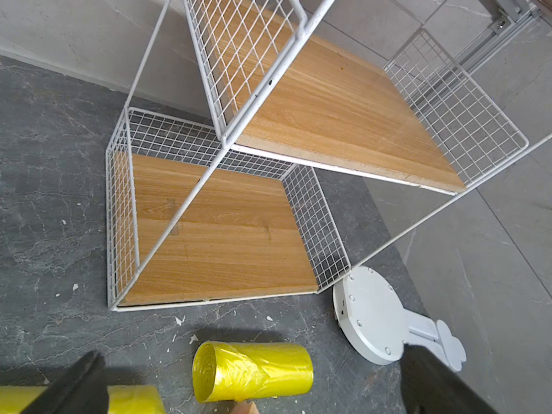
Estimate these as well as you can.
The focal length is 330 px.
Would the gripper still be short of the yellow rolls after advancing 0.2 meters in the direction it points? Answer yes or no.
No.
